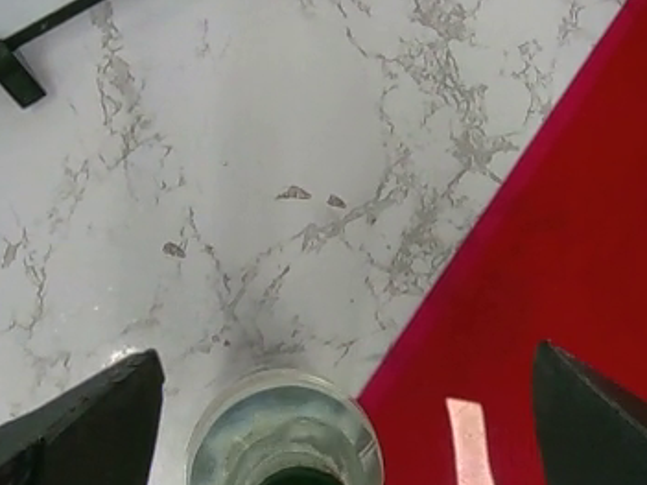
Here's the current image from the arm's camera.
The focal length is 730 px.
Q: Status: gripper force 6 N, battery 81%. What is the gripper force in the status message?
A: 6 N
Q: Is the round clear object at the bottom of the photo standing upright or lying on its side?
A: Upright
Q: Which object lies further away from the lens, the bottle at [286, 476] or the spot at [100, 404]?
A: the bottle at [286, 476]
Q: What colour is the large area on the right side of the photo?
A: Deep red
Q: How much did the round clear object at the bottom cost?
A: I can't tell its price from the photo.
